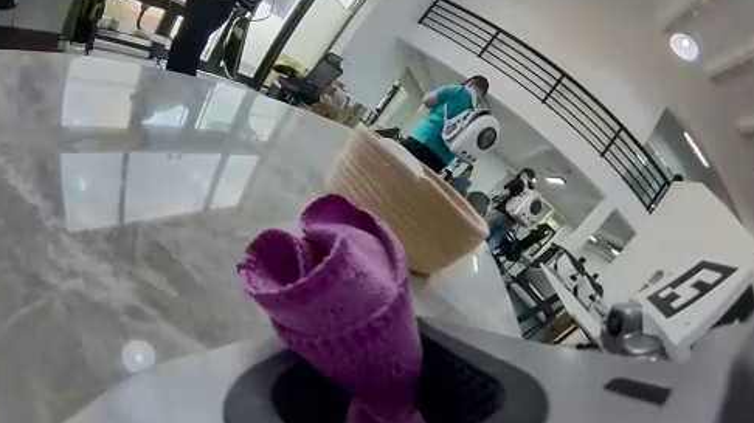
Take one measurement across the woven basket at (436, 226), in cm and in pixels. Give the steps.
Actual span ≈ 17.6 cm
Edge pixels: (346, 146), (460, 256)
Span in pixels = sqrt((460 - 346)^2 + (256 - 146)^2) = 158 px
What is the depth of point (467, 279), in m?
0.363
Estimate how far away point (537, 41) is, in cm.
351.6
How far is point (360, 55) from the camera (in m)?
4.030
